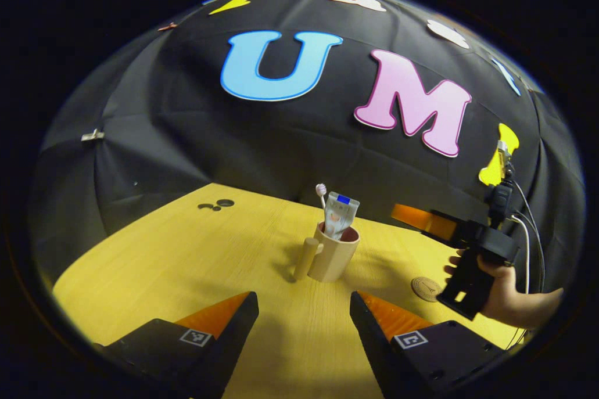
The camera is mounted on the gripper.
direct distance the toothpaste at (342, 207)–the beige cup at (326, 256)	9 cm.
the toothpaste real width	4 cm.
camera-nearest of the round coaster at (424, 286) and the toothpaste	The toothpaste.
